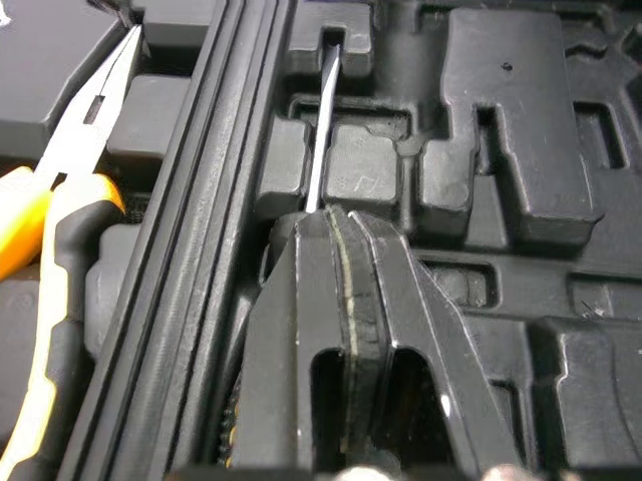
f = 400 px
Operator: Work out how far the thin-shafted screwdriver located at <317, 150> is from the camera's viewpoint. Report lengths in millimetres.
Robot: about 123 millimetres
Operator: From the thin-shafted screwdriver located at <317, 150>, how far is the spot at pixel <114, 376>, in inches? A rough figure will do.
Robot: about 3 inches
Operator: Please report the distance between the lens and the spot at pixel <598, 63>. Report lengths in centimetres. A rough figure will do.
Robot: about 15 centimetres
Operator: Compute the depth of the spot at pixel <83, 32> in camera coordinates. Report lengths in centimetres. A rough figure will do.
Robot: about 15 centimetres
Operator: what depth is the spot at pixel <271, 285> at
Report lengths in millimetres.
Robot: about 67 millimetres
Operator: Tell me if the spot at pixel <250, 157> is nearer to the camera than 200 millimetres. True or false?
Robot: true
